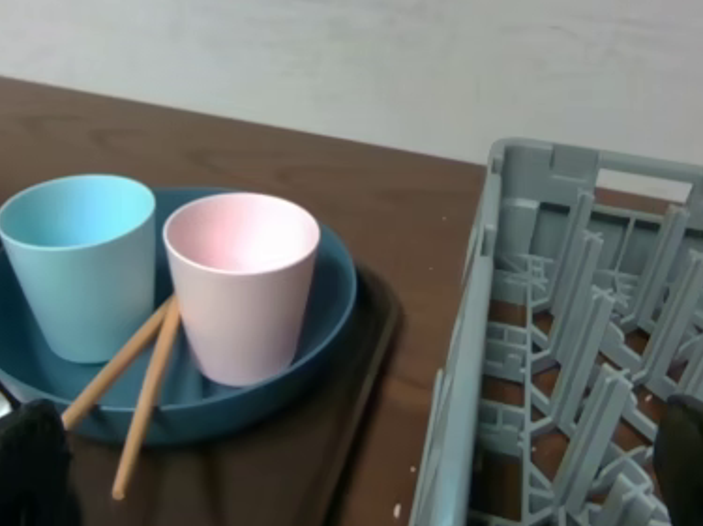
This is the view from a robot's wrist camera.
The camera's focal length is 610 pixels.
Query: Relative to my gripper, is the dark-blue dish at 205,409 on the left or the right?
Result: left
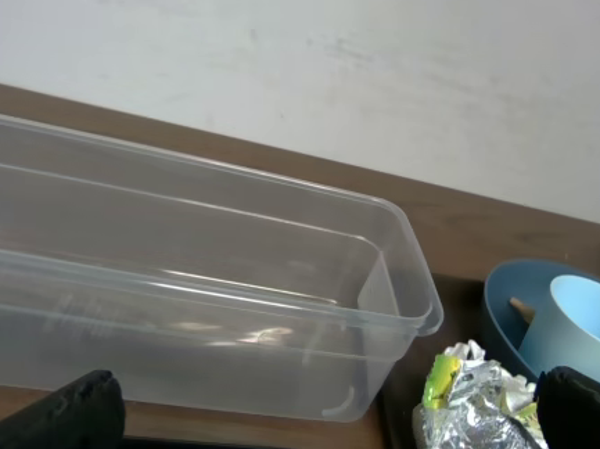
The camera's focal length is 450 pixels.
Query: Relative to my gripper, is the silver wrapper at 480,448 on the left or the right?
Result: right
